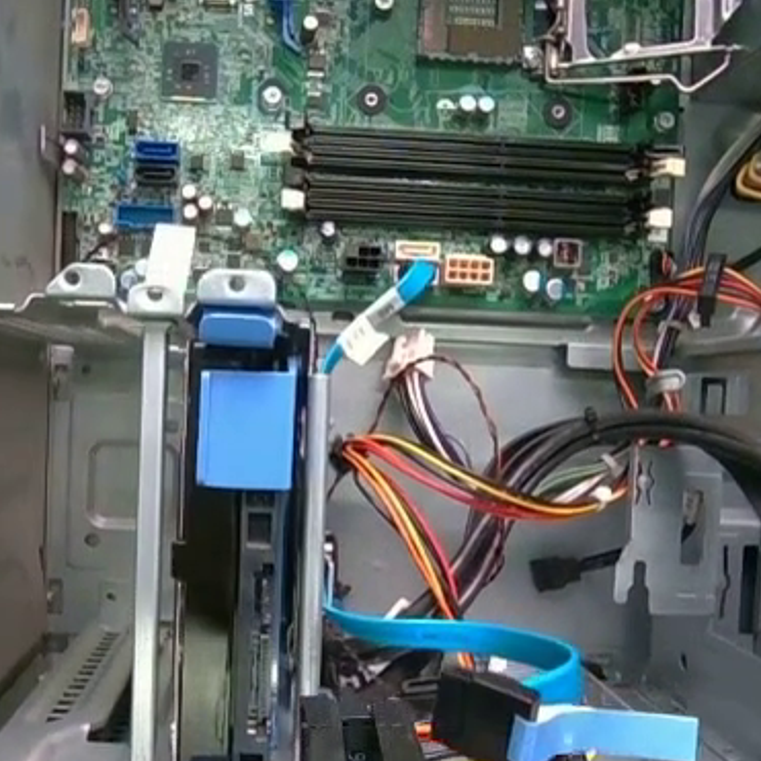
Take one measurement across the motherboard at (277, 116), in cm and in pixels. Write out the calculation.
Real size ≈ 24.3 cm
Opposite edges: (62, 116), (677, 116)
Apparent size = 677 - 62 = 615 px
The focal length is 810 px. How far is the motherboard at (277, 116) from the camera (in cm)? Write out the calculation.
Depth = focal length * real size / apparent size = 810 * 24.3 / 615 = 32.0 cm
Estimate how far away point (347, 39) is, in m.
0.32
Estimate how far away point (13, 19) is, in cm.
26.4
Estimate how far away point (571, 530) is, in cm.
34.4
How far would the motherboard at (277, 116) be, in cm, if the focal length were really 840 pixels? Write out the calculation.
Depth = focal length * real size / apparent size = 840 * 24.3 / 615 = 33.2 cm
